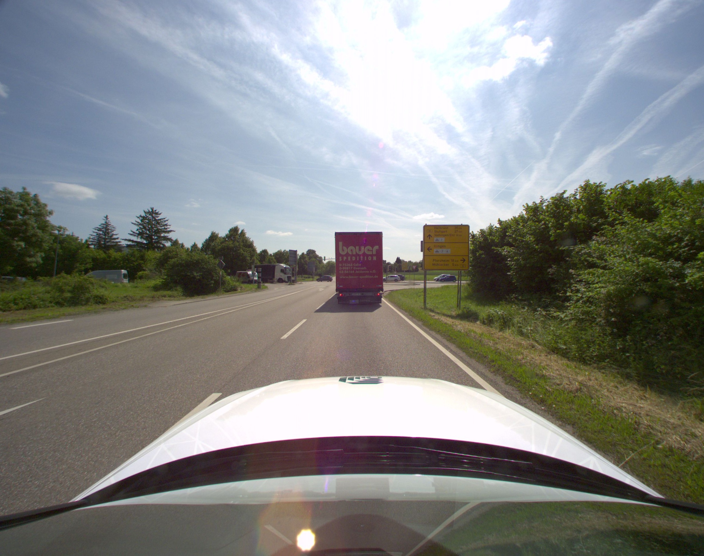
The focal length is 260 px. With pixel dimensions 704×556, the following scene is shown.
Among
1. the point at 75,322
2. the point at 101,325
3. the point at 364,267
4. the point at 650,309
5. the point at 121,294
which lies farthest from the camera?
the point at 121,294

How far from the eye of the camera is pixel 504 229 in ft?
49.6

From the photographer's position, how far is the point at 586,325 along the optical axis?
6.08 metres

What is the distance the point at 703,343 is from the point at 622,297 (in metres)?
1.50

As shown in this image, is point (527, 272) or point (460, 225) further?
point (460, 225)

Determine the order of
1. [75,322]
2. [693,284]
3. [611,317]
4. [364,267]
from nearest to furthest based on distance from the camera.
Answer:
[693,284] < [611,317] < [75,322] < [364,267]

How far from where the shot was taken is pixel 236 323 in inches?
347

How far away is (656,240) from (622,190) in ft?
17.2

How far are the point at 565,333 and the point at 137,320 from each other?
13.4m

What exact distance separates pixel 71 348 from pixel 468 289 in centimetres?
2188

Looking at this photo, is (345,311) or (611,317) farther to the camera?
(345,311)

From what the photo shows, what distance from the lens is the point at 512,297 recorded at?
47.4 feet

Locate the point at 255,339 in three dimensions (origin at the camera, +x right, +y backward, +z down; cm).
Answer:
(-252, -657, 154)

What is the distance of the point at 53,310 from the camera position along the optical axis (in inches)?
508

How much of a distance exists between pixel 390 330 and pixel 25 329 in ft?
36.0

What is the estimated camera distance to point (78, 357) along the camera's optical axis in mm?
5050

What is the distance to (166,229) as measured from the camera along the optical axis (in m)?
65.6

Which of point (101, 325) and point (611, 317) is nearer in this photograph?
point (611, 317)

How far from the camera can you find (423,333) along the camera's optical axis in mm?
7027

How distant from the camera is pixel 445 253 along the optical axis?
1464 centimetres

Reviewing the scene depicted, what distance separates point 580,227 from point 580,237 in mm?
338

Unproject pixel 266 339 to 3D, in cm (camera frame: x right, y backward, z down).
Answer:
(-226, -654, 154)

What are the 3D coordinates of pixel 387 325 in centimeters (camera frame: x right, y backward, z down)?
(98, -831, 151)
